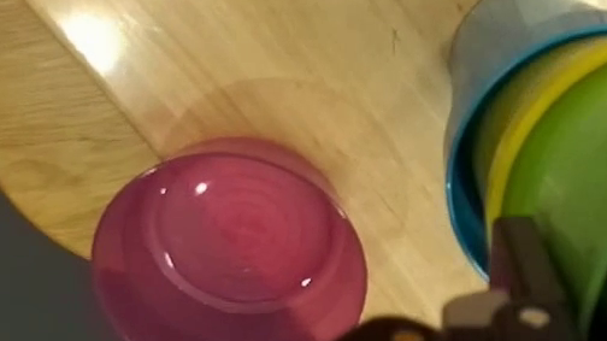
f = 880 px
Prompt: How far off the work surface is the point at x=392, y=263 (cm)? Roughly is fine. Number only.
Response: 0

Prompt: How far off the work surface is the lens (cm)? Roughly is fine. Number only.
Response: 38

